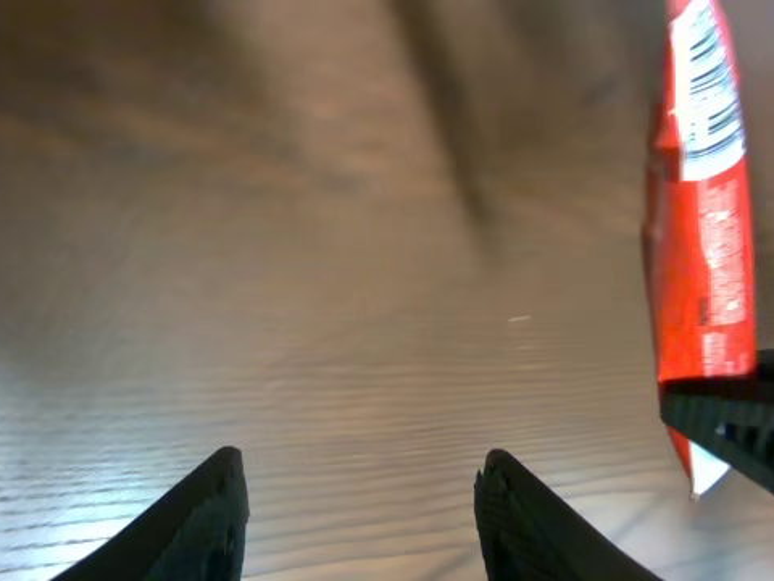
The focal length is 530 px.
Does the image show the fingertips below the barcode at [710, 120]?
Yes.
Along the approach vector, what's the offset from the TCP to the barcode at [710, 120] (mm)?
Something like 60 mm.
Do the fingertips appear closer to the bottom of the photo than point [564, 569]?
No.
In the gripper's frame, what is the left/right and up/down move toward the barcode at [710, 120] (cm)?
It's 8.6 cm right and 5.4 cm up.
